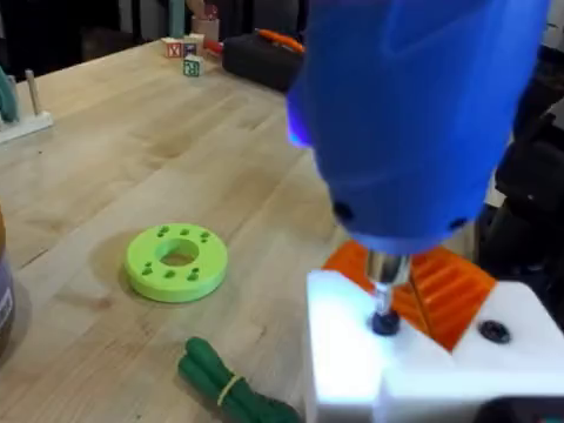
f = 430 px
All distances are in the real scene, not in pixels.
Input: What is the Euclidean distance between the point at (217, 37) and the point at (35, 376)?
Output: 859 mm or so.
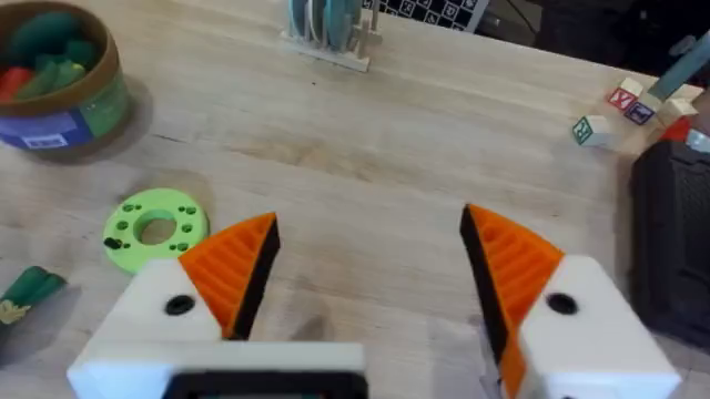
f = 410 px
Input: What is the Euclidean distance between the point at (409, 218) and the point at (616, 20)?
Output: 2833 mm or so.
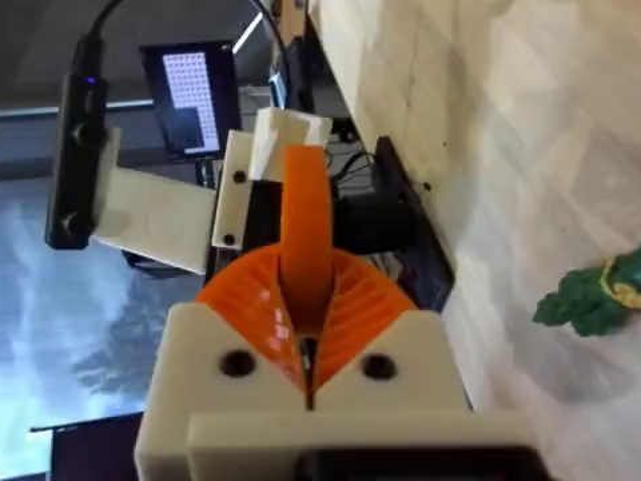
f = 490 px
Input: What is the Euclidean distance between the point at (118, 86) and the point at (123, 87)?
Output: 35 mm or so.
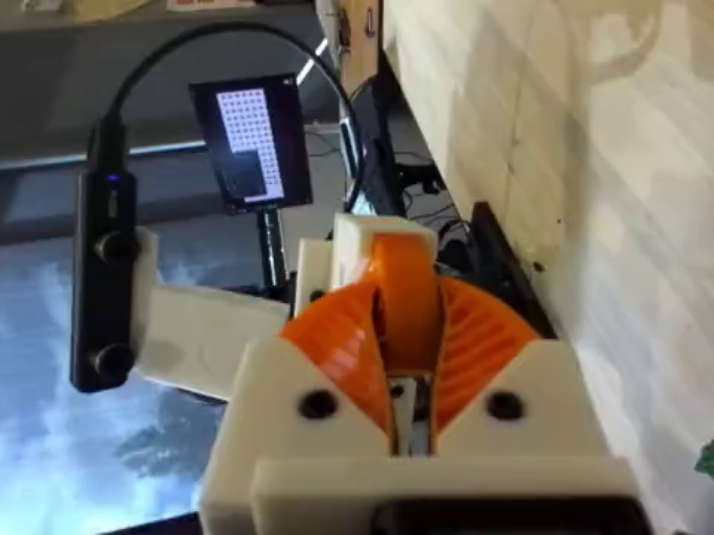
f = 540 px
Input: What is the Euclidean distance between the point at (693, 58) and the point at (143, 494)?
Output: 2625 mm or so.
